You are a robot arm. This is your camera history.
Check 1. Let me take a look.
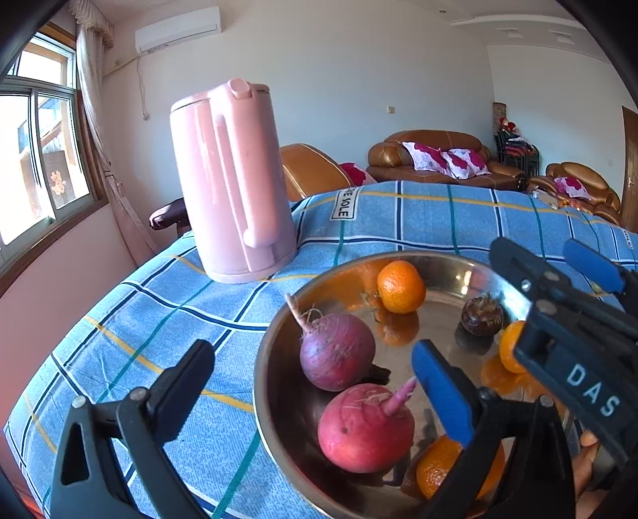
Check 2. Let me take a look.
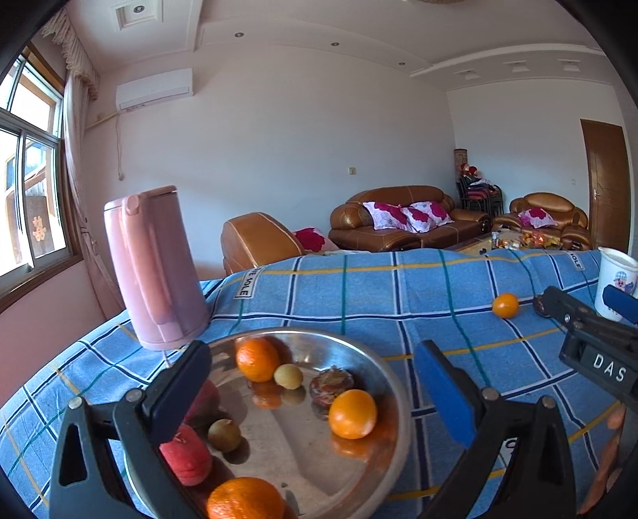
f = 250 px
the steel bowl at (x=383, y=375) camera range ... 0.178 metres
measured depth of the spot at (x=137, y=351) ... 0.293 metres
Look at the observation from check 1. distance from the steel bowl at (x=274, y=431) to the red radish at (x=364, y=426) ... 0.047 metres
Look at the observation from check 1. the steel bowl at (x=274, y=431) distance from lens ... 0.105 metres
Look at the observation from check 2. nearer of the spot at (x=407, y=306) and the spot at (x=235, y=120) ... the spot at (x=407, y=306)
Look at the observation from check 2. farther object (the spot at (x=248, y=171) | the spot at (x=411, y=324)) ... the spot at (x=248, y=171)
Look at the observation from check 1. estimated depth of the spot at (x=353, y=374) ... 0.139 metres
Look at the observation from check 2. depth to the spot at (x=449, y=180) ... 3.538 metres
